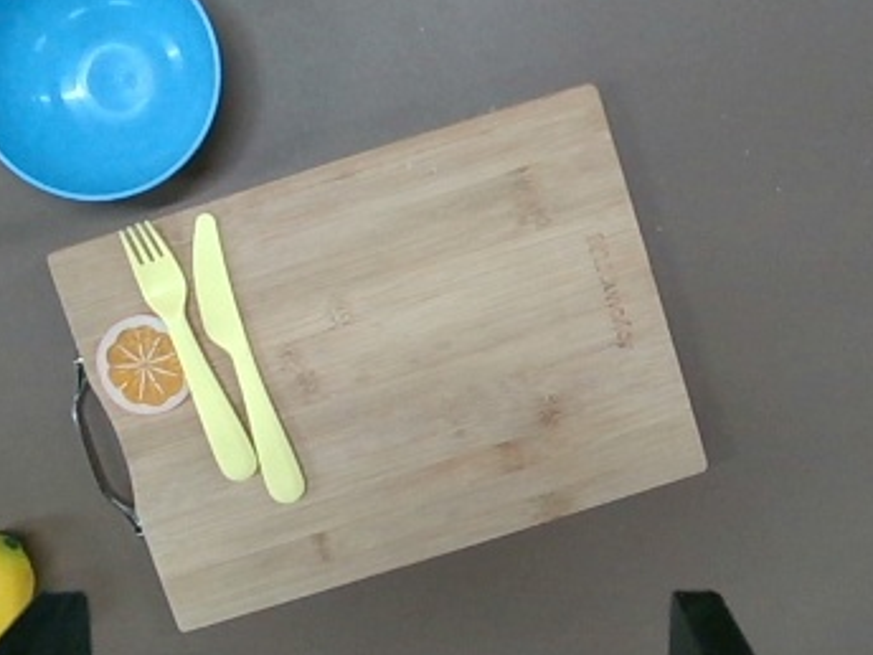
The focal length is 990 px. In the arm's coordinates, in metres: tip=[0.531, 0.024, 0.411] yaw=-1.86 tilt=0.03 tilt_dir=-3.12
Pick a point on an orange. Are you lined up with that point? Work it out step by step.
Orange: at (140, 371)
Where the gripper would land: (421, 272)
Gap right in the image ≈ -0.161 m
Gap up in the image ≈ -0.053 m
Image right, in the arm's axes = (cos(yaw), sin(yaw)) = (cos(-1.86), sin(-1.86)) = (-0.285, -0.958)
Image up, in the arm's axes = (-sin(yaw), cos(yaw)) = (0.958, -0.285)
Move = gap right × image right + gap up × image up = -0.161 × (-0.285, -0.958) + (-0.053) × (0.958, -0.285) = (-0.005, 0.169) m
New position = tip + move = (0.531, 0.024) + (-0.005, 0.169) = (0.526, 0.193) m
Distance to move = √((-0.005)² + 0.169²) = 0.169 m
Lined up (within 0.02 m)? 0.169 ≥ 0.02, so no
